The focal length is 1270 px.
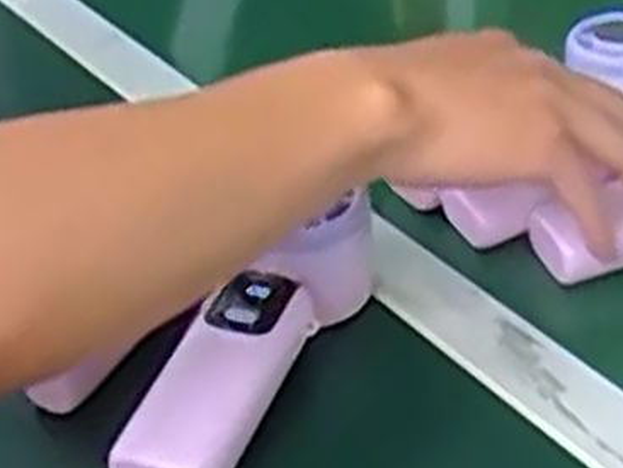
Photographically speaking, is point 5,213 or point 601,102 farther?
point 601,102

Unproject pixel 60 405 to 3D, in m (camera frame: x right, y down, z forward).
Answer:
(-0.098, 0.067, 0.495)

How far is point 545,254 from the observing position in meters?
0.589

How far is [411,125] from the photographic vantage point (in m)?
0.474

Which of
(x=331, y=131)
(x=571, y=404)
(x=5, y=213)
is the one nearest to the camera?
(x=5, y=213)

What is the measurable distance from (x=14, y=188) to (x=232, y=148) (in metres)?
0.080

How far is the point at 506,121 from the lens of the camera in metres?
0.496

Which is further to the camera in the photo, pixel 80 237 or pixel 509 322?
pixel 509 322

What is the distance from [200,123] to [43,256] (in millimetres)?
75

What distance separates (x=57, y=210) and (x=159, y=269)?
0.131ft

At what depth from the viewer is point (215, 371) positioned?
0.484 m

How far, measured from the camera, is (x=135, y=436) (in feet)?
1.523

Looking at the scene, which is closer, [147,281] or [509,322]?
[147,281]

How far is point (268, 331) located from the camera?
49.2 cm

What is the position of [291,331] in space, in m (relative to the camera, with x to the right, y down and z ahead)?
(-0.008, 0.038, 0.498)

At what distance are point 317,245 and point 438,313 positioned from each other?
6.3cm

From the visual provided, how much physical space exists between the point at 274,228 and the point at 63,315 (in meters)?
0.085

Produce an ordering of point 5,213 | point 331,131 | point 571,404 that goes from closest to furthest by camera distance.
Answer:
point 5,213, point 331,131, point 571,404

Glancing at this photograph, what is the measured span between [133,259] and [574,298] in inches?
9.64

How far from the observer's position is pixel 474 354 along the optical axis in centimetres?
52.6

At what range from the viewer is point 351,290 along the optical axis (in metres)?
0.545

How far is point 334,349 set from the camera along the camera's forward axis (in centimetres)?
53.4

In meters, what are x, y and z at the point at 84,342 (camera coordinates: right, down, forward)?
(-0.073, 0.035, 0.408)
